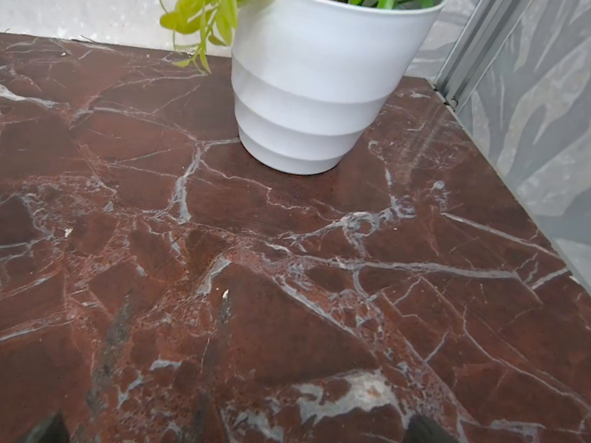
**Which object, point 301,231 or point 392,179, has more distance to the camera? Reply in plain English.**
The more distant is point 392,179.

**Which one's further back, point 307,430 or point 589,251? Reply in plain English.**
The farther one is point 589,251.

**Point 550,192 is how far from the camera? Answer in centimetres. Reply in plain English.**
Somewhere near 38.8 centimeters.

